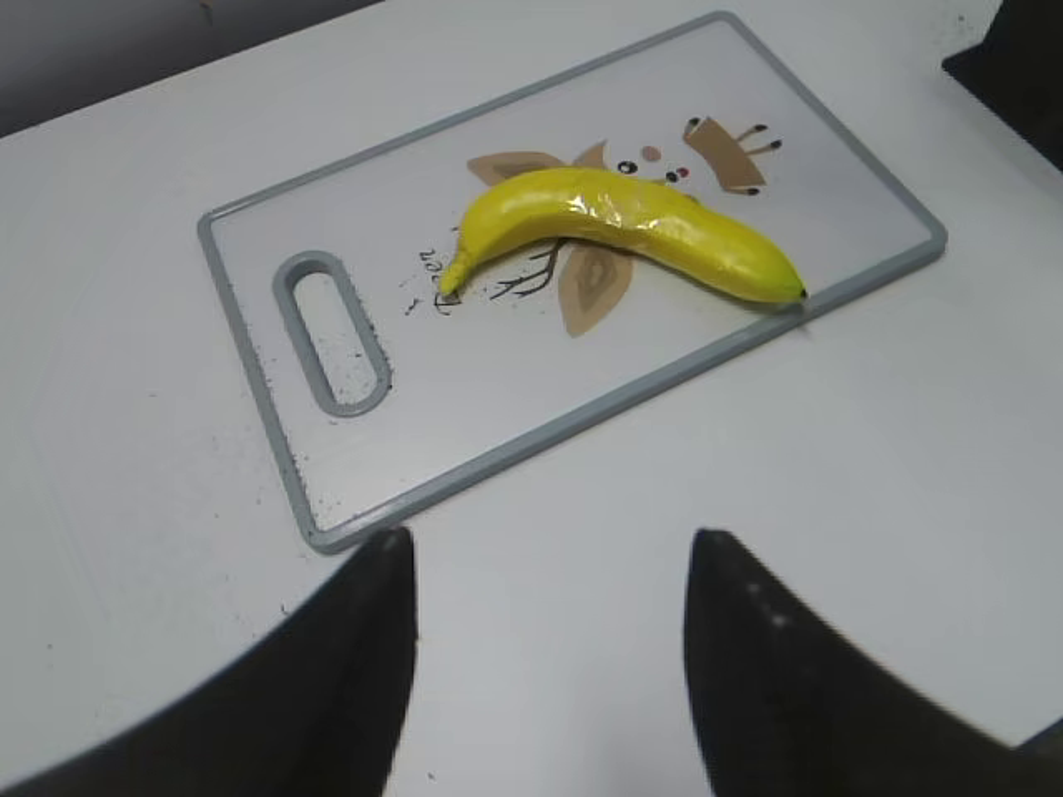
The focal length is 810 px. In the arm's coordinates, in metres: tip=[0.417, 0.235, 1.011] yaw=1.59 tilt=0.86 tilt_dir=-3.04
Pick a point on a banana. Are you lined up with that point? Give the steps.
Banana: at (610, 208)
Spot straight below the gripper: (597, 739)
Gap right in the image ≈ 0.015 m
Gap up in the image ≈ 0.241 m
Image right, in the arm's axes = (cos(yaw), sin(yaw)) = (cos(1.59), sin(1.59)) = (-0.019, 1.000)
Image up, in the arm's axes = (-sin(yaw), cos(yaw)) = (-1.000, -0.019)
Move = gap right · image right + gap up · image up = 0.015 · (-0.019, 1.000) + 0.241 · (-1.000, -0.019) = (-0.241, 0.010) m
Target = tip + move = (0.417, 0.235) + (-0.241, 0.010) = (0.176, 0.245) m
Length of the move = √((-0.241)² + 0.010²) = 0.241 m
Lined up (within 0.02 m)? 0.241 ≥ 0.02, so no
